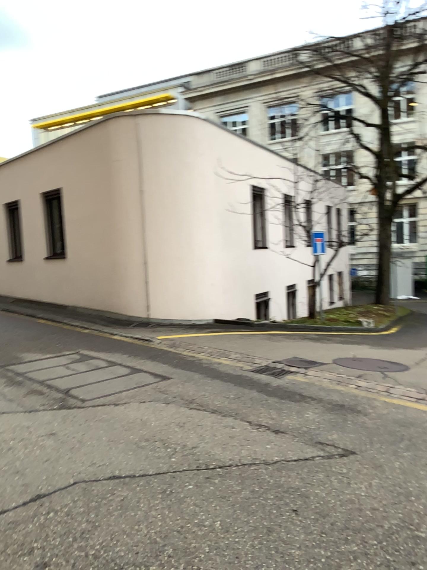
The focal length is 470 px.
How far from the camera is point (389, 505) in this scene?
2.83m

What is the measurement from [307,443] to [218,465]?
813mm

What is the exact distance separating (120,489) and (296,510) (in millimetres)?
1118

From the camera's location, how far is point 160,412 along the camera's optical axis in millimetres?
4551

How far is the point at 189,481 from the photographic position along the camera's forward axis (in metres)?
3.17

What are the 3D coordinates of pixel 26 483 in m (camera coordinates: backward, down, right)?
(-3.14, 1.36, -1.24)

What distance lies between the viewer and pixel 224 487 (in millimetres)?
3072

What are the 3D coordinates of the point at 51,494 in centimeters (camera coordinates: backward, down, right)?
(-299, 137, -102)

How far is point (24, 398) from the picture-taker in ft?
16.4

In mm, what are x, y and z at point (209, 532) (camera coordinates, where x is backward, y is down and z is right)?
(-2600, 1398, -19)

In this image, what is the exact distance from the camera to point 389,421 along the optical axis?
4.25 m

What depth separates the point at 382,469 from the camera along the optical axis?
10.7 feet

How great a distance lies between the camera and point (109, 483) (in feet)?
10.3

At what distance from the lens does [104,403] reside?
16.0 feet
